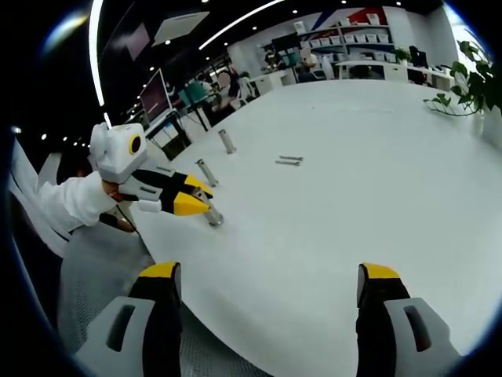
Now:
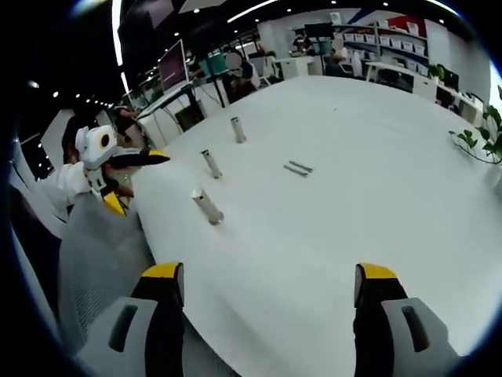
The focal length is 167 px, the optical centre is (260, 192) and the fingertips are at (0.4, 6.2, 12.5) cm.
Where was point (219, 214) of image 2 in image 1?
[218, 216]
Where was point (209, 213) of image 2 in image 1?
[208, 216]
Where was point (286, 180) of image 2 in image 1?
[279, 174]
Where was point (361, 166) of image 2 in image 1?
[348, 147]
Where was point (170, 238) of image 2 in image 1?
[171, 246]
